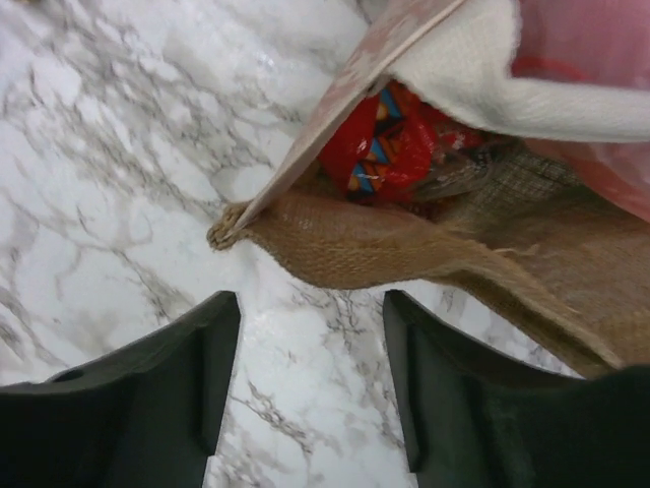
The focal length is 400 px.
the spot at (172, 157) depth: 0.344 m.
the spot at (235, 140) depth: 0.343 m.
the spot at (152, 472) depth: 0.077 m.
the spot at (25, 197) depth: 0.344 m.
